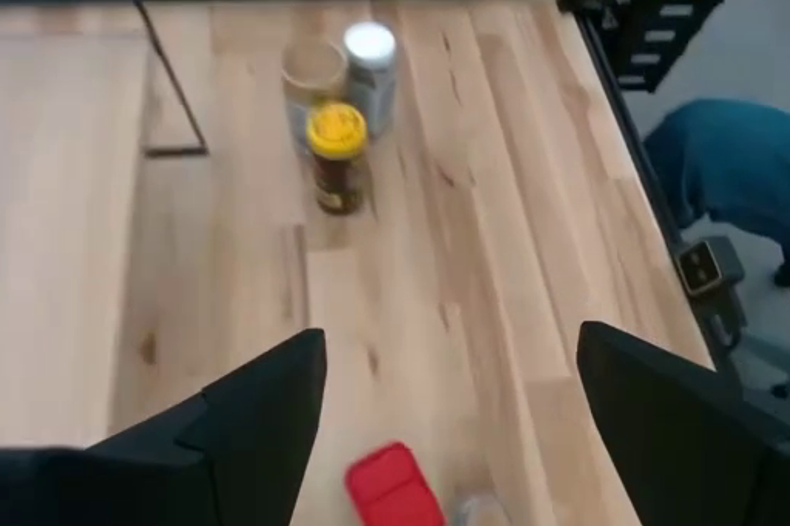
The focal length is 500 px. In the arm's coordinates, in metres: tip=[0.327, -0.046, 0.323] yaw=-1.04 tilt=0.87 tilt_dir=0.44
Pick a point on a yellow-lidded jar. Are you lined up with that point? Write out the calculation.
Yellow-lidded jar: pixel (337, 125)
Going straight down, the gripper lands at: (385, 479)
Offset right in the image ≈ -0.048 m
Offset up in the image ≈ 0.259 m
Image right, in the arm's axes = (cos(yaw), sin(yaw)) = (cos(-1.04), sin(-1.04)) = (0.506, -0.862)
Image up, in the arm's axes = (-sin(yaw), cos(yaw)) = (0.862, 0.506)
Move = offset right × image right + offset up × image up = -0.048 × (0.506, -0.862) + 0.259 × (0.862, 0.506) = (0.199, 0.172) m
Goal = tip + move = (0.327, -0.046) + (0.199, 0.172) = (0.526, 0.126) m
Length of the move = √(0.199² + 0.172²) = 0.263 m
Lined up (within 0.02 m)? 0.263 ≥ 0.02, so no
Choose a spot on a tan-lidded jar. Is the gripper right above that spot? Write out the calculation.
Tan-lidded jar: pixel (313, 60)
Going straight down, the gripper lands at: (385, 479)
Offset right in the image ≈ -0.073 m
Offset up in the image ≈ 0.328 m
Image right, in the arm's axes = (cos(yaw), sin(yaw)) = (cos(-1.04), sin(-1.04)) = (0.506, -0.862)
Image up, in the arm's axes = (-sin(yaw), cos(yaw)) = (0.862, 0.506)
Move = offset right × image right + offset up × image up = -0.073 × (0.506, -0.862) + 0.328 × (0.862, 0.506) = (0.246, 0.229) m
Goal = tip + move = (0.327, -0.046) + (0.246, 0.229) = (0.573, 0.183) m
Length of the move = √(0.246² + 0.229²) = 0.336 m
Lined up (within 0.02 m)? 0.336 ≥ 0.02, so no
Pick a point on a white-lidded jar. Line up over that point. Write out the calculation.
White-lidded jar: pixel (367, 42)
Going straight down, the gripper lands at: (385, 479)
Offset right in the image ≈ -0.027 m
Offset up in the image ≈ 0.355 m
Image right, in the arm's axes = (cos(yaw), sin(yaw)) = (cos(-1.04), sin(-1.04)) = (0.506, -0.862)
Image up, in the arm's axes = (-sin(yaw), cos(yaw)) = (0.862, 0.506)
Move = offset right × image right + offset up × image up = -0.027 × (0.506, -0.862) + 0.355 × (0.862, 0.506) = (0.292, 0.203) m
Goal = tip + move = (0.327, -0.046) + (0.292, 0.203) = (0.619, 0.157) m
Length of the move = √(0.292² + 0.203²) = 0.356 m
Lined up before the move (within 0.02 m)? 0.356 ≥ 0.02, so no
